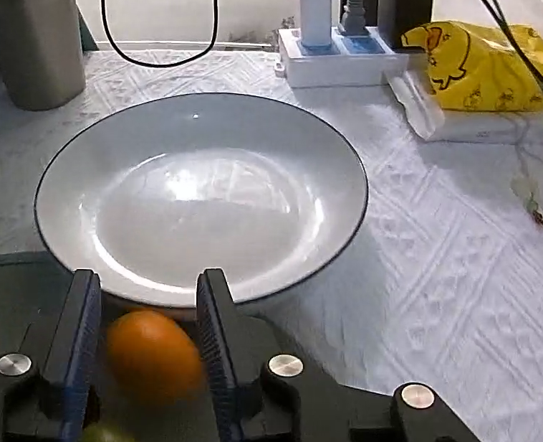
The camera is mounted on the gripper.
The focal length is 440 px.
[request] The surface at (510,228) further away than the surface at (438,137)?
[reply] no
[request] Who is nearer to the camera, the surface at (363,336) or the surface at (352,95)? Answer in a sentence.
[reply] Out of the surface at (363,336) and the surface at (352,95), closest to the camera is the surface at (363,336).
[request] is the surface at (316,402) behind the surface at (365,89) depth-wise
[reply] no
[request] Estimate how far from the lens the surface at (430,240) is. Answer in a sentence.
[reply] In camera coordinates, the surface at (430,240) has a depth of 0.240 meters.
